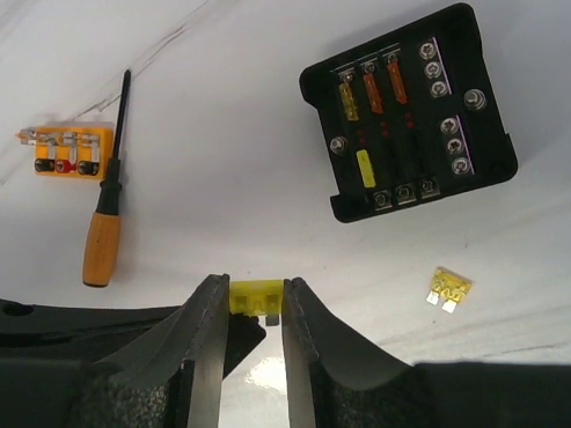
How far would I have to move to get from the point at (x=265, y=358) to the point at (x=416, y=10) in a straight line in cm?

~22.2 centimetres

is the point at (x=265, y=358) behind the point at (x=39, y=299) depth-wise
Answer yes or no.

no

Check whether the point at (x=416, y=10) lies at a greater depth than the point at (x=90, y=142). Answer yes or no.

no

